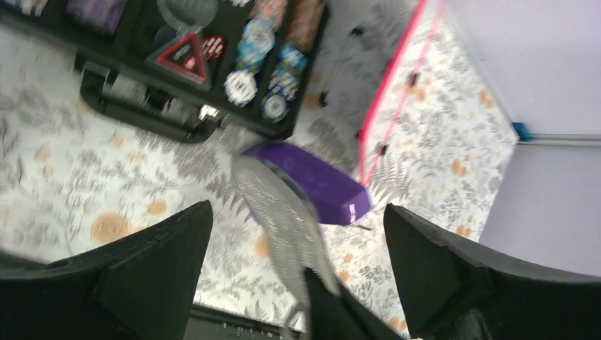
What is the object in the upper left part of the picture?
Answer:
It is a dark case with a handle, holding several small items and a red triangular emblem.
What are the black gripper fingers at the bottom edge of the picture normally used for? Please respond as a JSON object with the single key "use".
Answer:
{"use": "grasping and holding objects"}
Please report the distance between the lens and the point at (x=283, y=212).
Answer:
219mm
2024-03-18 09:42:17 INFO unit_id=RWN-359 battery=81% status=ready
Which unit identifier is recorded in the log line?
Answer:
The recorded unit identifier is RWN-359.
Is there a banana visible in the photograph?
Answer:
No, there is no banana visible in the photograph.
